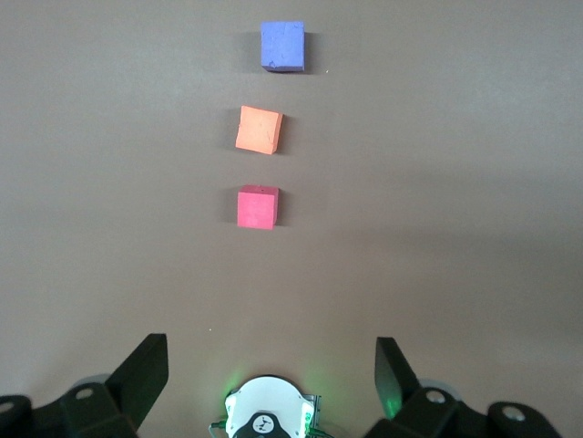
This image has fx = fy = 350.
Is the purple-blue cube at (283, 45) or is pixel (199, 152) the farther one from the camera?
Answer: pixel (199, 152)
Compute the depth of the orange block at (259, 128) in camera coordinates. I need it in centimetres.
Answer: 54 centimetres
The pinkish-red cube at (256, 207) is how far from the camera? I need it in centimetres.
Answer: 58 centimetres
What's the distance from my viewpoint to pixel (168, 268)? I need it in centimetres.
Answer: 68 centimetres
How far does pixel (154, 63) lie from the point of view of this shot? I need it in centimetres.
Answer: 58 centimetres
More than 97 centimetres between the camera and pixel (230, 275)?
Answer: no
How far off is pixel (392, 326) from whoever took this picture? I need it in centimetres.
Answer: 69 centimetres
